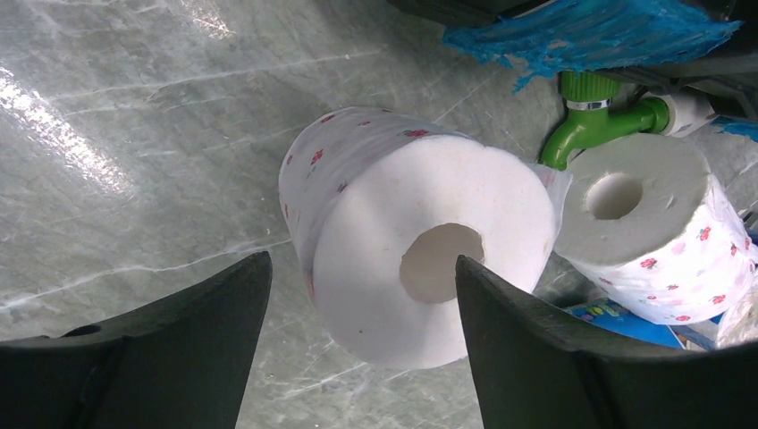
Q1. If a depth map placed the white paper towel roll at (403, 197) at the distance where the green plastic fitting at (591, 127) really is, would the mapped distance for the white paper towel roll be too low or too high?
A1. too high

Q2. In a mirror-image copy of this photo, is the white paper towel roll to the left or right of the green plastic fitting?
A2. right

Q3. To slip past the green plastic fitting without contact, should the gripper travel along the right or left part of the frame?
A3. left

